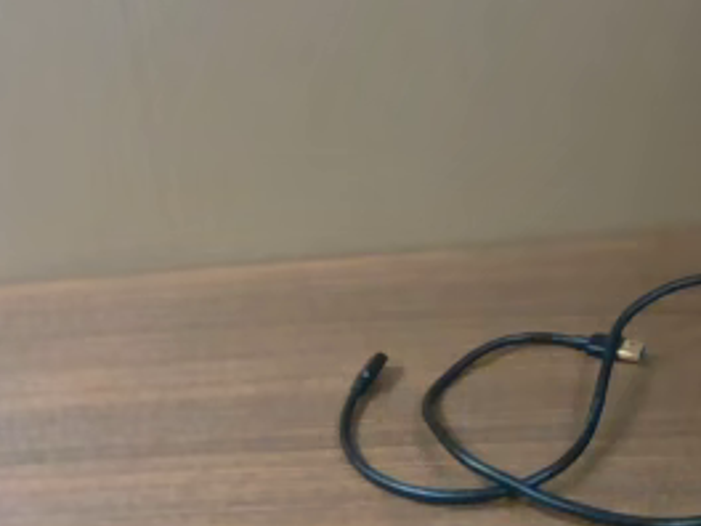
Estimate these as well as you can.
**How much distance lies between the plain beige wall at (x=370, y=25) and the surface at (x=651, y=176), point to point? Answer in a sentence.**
The straight-line distance between the plain beige wall at (x=370, y=25) and the surface at (x=651, y=176) is 0.224 m.

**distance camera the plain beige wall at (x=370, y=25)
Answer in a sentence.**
The plain beige wall at (x=370, y=25) lies at roughly 0.572 m from the camera.

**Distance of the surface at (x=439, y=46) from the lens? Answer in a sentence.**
The surface at (x=439, y=46) sits 0.573 m from the camera.

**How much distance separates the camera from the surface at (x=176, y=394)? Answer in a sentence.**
Measured from the camera, the surface at (x=176, y=394) is 0.502 m away.

